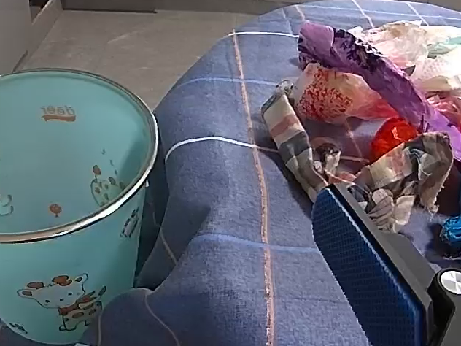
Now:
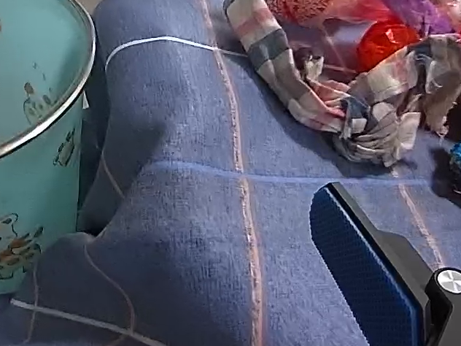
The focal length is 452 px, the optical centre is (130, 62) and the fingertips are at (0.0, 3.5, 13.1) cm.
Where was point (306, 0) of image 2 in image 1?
[330, 103]
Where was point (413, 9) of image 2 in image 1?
[414, 110]
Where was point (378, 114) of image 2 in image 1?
[376, 198]
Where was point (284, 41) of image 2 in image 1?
[306, 142]
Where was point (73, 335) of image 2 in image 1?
out of view
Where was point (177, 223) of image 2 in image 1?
[215, 279]
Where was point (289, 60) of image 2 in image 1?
[308, 157]
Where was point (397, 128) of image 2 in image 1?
[392, 208]
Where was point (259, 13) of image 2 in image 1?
[288, 118]
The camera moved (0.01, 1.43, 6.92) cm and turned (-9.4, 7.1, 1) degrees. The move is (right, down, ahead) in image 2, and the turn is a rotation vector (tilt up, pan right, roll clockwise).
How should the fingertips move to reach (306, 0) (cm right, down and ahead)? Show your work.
Same point in image 1: (330, 103)
Lens distortion: too large to triangulate
Estimated depth ~ 27.0 cm
Right of the camera ~ 11.2 cm
Down from the camera ~ -4.0 cm
From the fingertips = (right, down, depth) - fingertips = (11.2, -4.0, 27.0) - (0.0, 3.5, 13.1) = (11.2, -7.5, 13.9) cm
If I closed now, would that point be between the fingertips? no
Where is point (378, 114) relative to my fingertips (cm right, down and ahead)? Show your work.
Same point in image 1: (376, 198)
Lens distortion: too large to triangulate
Estimated depth ~ 19.1 cm
Right of the camera ~ 11.8 cm
Down from the camera ~ 2.5 cm
From the fingertips = (right, down, depth) - fingertips = (11.8, 2.5, 19.1) - (0.0, 3.5, 13.1) = (11.8, -1.0, 6.0) cm
If I closed now, would that point be between the fingertips? no
